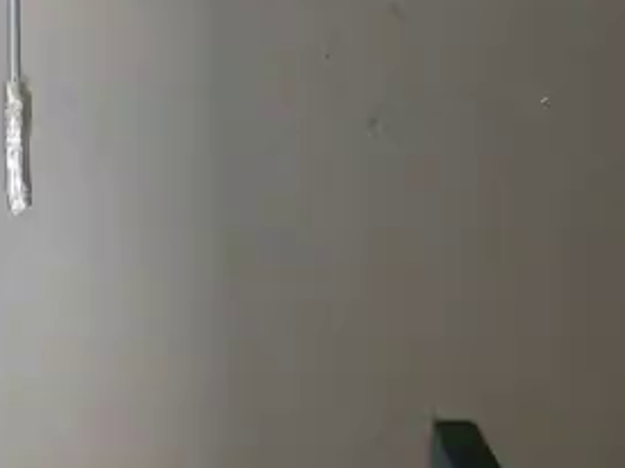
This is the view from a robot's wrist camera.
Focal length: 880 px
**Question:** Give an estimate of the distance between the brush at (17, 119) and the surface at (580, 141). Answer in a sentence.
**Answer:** distance from the brush at (17, 119) to the surface at (580, 141) is roughly 15.0 inches

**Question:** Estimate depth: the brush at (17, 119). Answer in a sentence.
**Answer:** The distance from the camera to the brush at (17, 119) is 23.1 inches.

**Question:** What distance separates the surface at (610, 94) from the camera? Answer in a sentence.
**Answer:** The estimated depth of the surface at (610, 94) from the camera is 23.2 inches.

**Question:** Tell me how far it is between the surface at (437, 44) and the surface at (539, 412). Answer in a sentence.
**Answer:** The segment joining the surface at (437, 44) and the surface at (539, 412) has a length of 10.3 inches.

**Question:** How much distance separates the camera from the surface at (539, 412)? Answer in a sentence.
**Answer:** The surface at (539, 412) appears at a camera distance of 25.1 inches.

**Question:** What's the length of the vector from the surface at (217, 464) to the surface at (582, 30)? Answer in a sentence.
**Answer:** A straight line from the surface at (217, 464) to the surface at (582, 30) would be 15.3 inches long.

